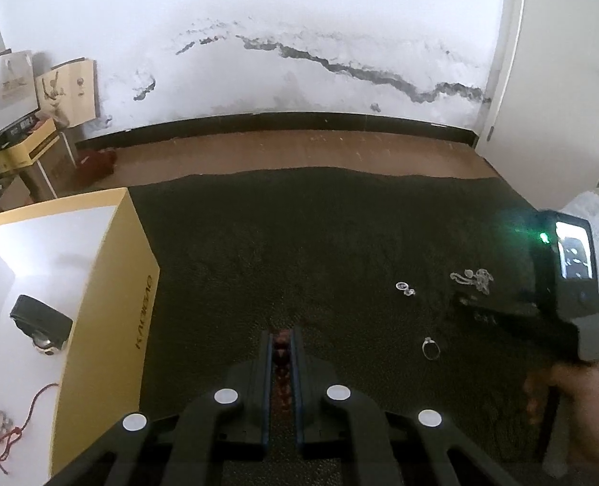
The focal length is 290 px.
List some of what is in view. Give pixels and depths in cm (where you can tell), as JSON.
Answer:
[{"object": "black pouch", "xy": [40, 321], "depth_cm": 16.6}, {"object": "red cord", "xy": [14, 432]}, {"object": "white door", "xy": [571, 75]}, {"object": "small silver earring", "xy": [404, 286], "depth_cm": 29.2}, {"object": "yellow box", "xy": [104, 290], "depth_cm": 15.9}, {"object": "silver ring", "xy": [431, 349]}]

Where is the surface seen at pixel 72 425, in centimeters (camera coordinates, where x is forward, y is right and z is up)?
(9.4, -11.7, -9.4)

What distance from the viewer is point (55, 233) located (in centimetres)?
22.0

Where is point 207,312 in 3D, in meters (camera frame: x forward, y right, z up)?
(0.255, -0.085, -0.064)

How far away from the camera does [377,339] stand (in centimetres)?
24.9

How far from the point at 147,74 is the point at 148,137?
0.369 m

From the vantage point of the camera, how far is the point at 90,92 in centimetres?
102.7

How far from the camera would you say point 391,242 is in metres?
0.336

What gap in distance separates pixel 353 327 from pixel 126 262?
0.667 feet

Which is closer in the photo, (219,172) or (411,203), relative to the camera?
(411,203)

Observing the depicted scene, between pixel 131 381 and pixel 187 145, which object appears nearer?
pixel 131 381

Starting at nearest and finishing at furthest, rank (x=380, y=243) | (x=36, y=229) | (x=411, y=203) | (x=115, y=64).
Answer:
(x=36, y=229) < (x=380, y=243) < (x=411, y=203) < (x=115, y=64)

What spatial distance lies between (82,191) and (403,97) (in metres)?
1.755

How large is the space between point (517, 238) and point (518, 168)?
4.479 feet

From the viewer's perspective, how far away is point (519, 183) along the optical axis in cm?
130.0

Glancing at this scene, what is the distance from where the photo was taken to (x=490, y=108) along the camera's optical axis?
139.6 centimetres

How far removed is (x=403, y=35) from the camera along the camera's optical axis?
1174 millimetres

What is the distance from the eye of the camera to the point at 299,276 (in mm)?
292
